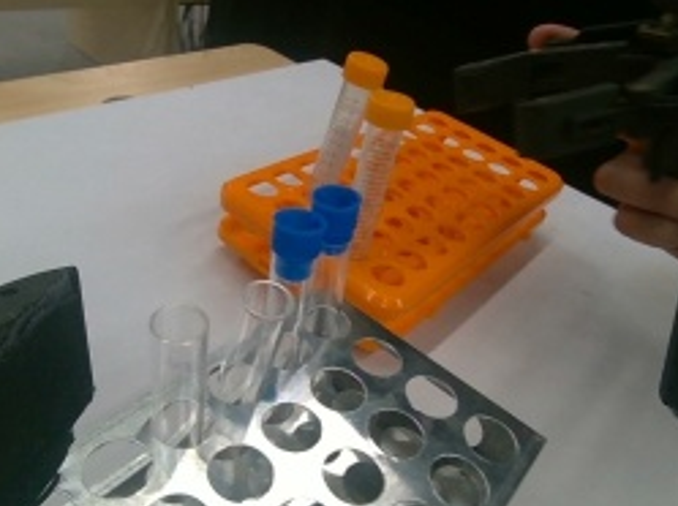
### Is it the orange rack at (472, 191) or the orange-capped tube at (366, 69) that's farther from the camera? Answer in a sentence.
Comparing the orange-capped tube at (366, 69) and the orange rack at (472, 191), the more distant object is the orange rack.

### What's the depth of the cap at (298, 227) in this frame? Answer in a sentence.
In camera coordinates, the cap at (298, 227) has a depth of 184 mm.

